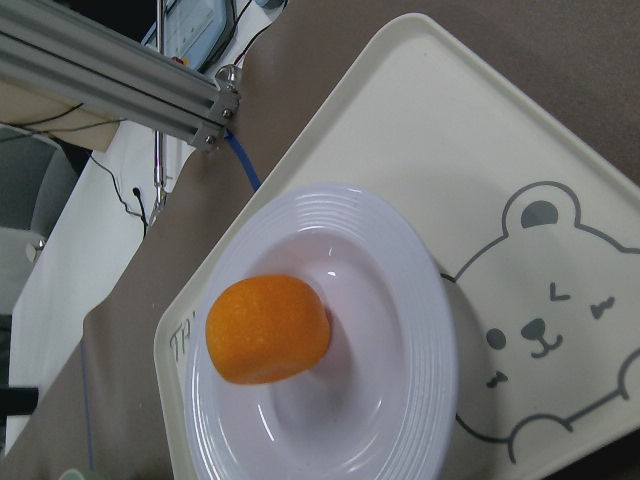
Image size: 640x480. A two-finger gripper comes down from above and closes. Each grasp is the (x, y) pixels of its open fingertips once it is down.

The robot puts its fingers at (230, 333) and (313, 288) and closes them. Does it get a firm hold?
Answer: Yes

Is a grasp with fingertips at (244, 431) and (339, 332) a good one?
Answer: No

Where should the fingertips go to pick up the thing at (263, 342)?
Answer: [[229, 387], [314, 288]]

